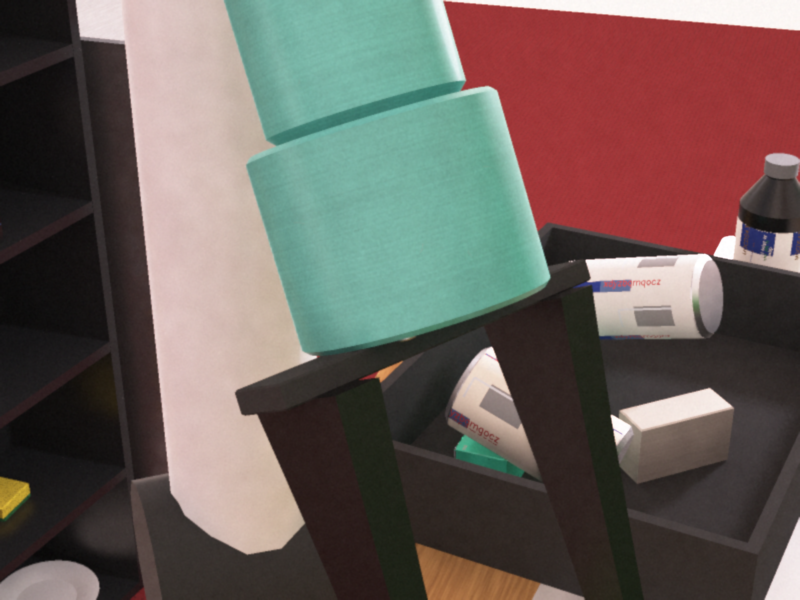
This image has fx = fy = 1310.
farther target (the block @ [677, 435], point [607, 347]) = point [607, 347]
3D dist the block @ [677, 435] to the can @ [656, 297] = 11.3 cm
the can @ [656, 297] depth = 102.4 cm
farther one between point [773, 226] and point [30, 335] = point [30, 335]
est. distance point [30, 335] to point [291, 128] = 187.7 cm
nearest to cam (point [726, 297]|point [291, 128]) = point [291, 128]
